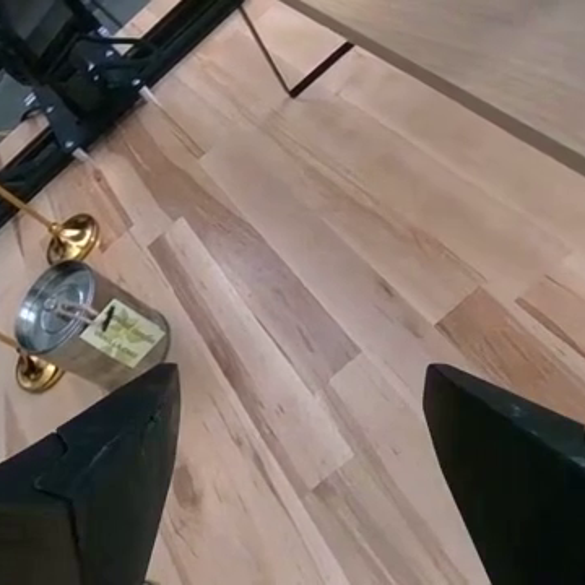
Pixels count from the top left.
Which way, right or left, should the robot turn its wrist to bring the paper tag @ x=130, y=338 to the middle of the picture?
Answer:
left
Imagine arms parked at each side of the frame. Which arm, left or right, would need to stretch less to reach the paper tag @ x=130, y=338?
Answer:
left
